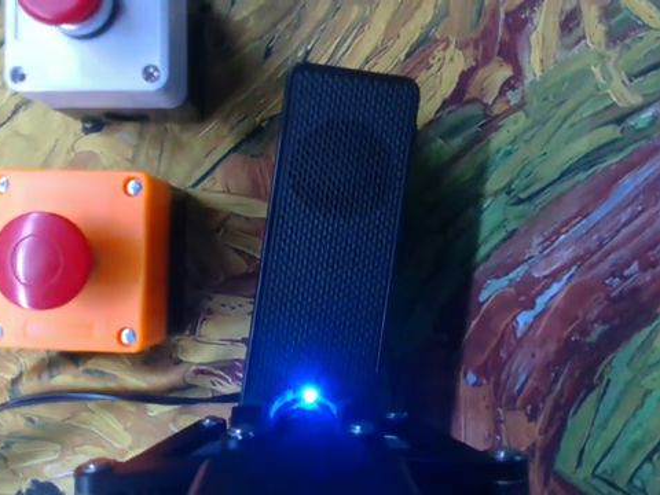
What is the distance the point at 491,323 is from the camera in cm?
31.2

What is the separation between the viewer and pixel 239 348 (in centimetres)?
31.6

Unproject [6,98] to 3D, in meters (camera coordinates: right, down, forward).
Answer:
(-0.172, -0.079, 0.327)

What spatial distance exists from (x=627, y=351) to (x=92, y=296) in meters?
0.25

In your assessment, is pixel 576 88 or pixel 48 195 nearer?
pixel 48 195

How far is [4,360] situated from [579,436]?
0.29m

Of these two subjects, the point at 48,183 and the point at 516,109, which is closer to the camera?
the point at 48,183

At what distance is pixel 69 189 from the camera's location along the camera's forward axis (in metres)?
0.26

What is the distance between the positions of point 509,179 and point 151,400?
8.40 inches

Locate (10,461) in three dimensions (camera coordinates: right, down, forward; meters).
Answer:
(-0.166, 0.111, 0.321)

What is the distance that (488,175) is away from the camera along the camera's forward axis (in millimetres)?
315

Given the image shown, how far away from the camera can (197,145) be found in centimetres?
32.1

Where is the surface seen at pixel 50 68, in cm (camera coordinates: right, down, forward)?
(-11.8, -7.5, 25.9)

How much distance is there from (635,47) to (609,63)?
0.01 m

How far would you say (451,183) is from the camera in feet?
1.03

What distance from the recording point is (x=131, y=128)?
323 millimetres

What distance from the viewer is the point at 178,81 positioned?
271 mm

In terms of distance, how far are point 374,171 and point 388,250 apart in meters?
0.03

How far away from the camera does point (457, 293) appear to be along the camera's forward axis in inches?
12.36

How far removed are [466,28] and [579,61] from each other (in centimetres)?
5.8

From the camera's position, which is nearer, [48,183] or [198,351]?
[48,183]
